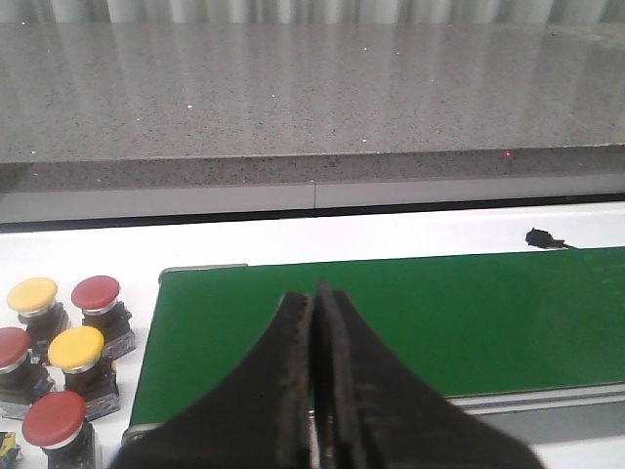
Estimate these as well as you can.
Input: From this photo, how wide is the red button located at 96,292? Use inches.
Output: 1.5
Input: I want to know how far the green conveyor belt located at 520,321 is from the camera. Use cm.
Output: 39.6
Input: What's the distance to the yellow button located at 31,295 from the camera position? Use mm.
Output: 404
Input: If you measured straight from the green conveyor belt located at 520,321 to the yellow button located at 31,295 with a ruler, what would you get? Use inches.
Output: 16.0
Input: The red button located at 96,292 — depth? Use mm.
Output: 409
